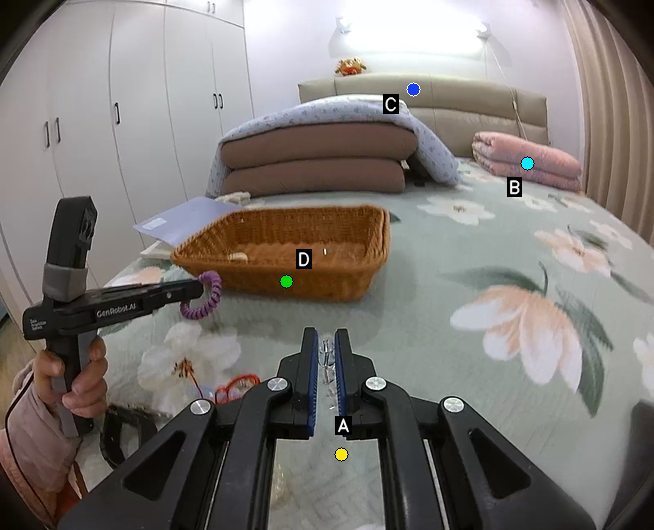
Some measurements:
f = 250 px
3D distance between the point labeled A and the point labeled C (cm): 186.5
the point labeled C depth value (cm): 128.8
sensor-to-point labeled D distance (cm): 27.5
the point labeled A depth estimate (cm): 14.3
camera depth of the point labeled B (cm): 85.2
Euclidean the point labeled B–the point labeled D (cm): 130.9
